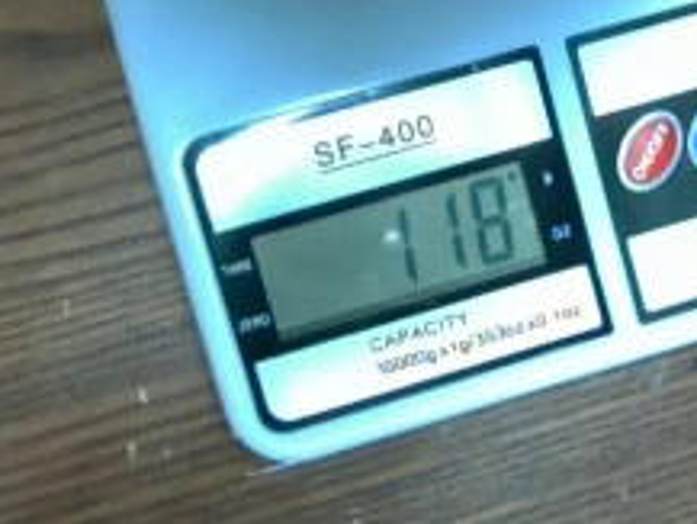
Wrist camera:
the spot at pixel [374, 30] camera distance	19.2 centimetres
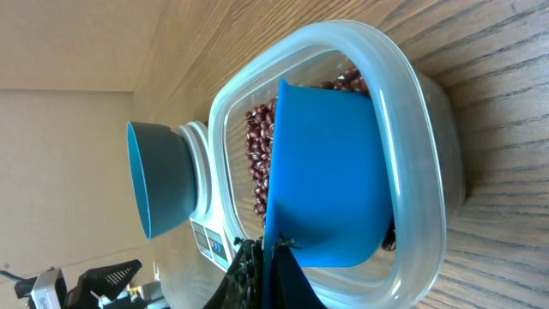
the spot at pixel [501, 200] camera distance	12.1 centimetres
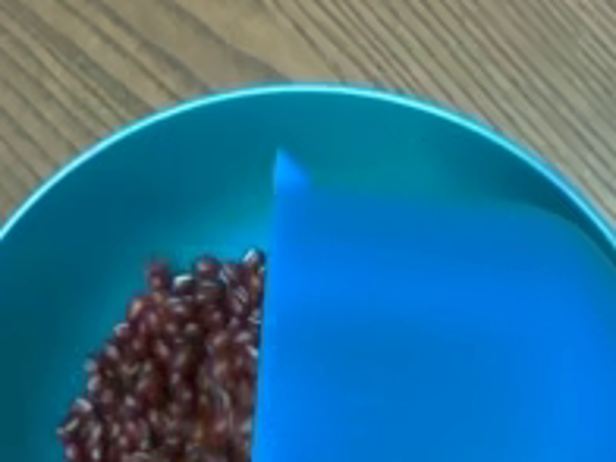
the spot at pixel [347, 39] camera distance	33.7 centimetres
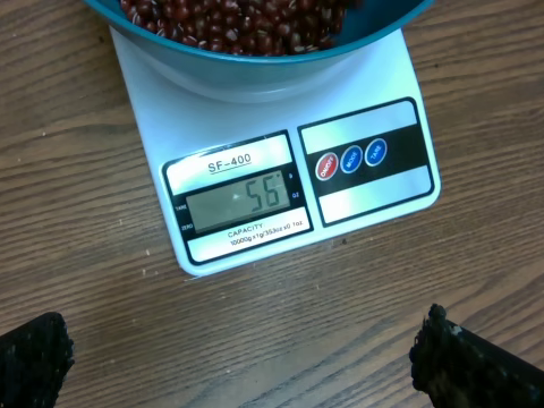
the spot at pixel [20, 254] camera distance	19.1 centimetres
